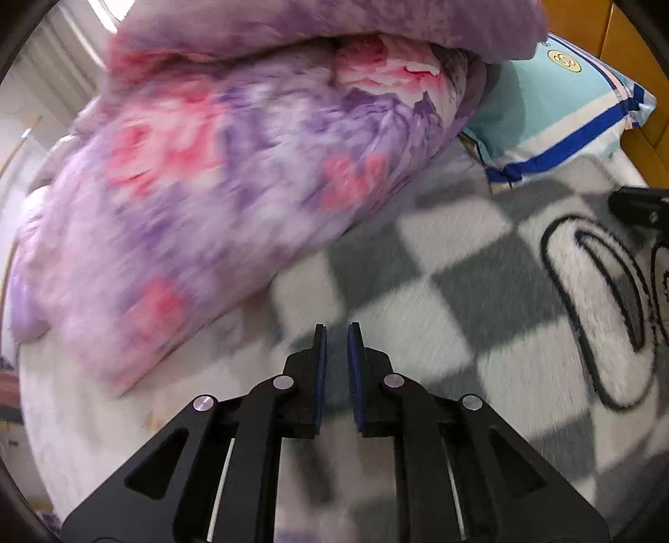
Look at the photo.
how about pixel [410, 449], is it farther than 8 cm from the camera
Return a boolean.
False
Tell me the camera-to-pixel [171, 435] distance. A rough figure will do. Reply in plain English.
The depth is 5 cm.
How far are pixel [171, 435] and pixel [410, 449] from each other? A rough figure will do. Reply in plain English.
approx 6 cm
